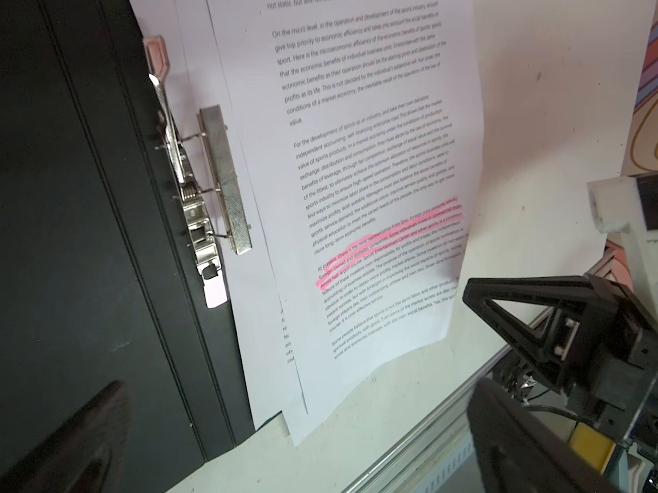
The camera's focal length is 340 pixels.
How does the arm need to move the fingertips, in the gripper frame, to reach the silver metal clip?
32 millimetres left; 29 millimetres up; 92 millimetres forward

